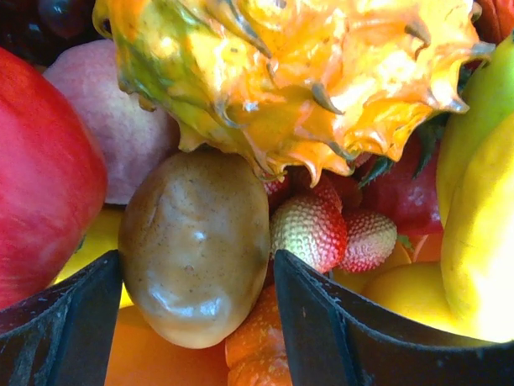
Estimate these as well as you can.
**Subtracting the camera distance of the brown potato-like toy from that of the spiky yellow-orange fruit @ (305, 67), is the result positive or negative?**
negative

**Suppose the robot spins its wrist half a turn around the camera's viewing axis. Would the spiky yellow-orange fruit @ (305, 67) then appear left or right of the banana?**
right

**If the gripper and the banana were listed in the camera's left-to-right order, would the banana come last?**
yes

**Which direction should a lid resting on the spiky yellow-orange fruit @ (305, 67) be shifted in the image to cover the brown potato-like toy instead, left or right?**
left

